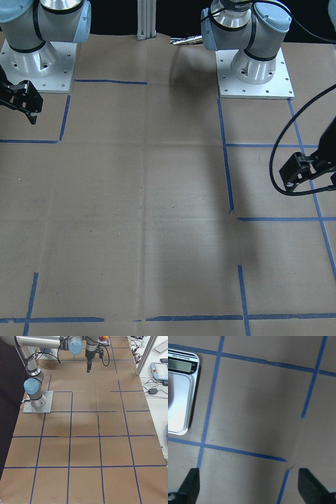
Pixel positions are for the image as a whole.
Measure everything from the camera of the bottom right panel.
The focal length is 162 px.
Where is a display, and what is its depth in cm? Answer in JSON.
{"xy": [179, 365], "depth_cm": 38.4}
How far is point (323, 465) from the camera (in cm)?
43.1
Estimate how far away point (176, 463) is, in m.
0.443
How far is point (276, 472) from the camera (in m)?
0.438
